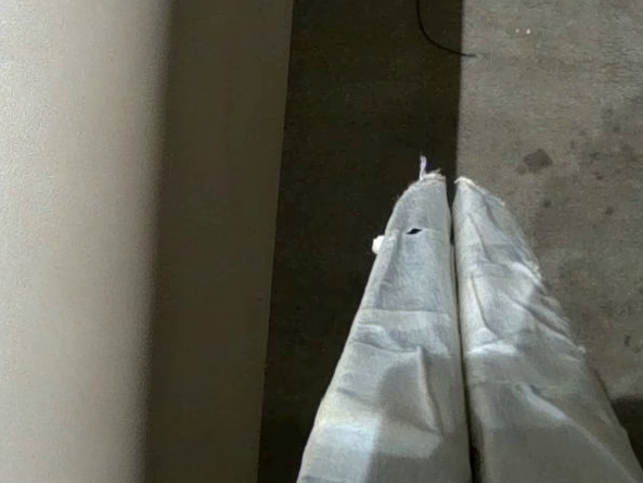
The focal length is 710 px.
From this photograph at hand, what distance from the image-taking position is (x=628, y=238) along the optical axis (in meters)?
0.593

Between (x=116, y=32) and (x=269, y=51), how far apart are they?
0.183 meters

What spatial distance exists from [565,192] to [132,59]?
48.1cm

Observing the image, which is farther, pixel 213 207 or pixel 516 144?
pixel 516 144

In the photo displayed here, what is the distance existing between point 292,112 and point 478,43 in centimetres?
17.7

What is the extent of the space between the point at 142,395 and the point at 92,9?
108mm

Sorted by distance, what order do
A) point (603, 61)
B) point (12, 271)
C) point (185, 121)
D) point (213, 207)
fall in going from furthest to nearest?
point (603, 61) → point (213, 207) → point (185, 121) → point (12, 271)

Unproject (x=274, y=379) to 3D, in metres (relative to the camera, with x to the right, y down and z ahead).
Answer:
(-0.040, 0.122, 0.624)

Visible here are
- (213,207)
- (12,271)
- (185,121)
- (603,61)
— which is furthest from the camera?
(603,61)

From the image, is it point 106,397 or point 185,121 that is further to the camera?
point 185,121

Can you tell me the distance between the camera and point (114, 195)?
0.653 feet

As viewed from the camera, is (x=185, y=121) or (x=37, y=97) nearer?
(x=37, y=97)

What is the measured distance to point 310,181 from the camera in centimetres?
62.8

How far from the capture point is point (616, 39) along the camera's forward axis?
0.601 meters

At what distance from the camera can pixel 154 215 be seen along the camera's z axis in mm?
206

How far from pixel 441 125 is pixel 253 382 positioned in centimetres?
31.6

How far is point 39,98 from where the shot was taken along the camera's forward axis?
0.195 m

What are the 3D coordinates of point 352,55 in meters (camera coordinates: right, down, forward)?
(0.029, -0.165, 0.629)

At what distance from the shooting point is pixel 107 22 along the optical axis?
0.199 m

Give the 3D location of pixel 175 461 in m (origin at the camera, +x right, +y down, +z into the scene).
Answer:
(-0.046, 0.070, 0.227)

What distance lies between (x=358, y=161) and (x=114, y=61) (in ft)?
1.427

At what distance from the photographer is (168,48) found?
0.210 m

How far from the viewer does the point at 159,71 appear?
0.677 ft
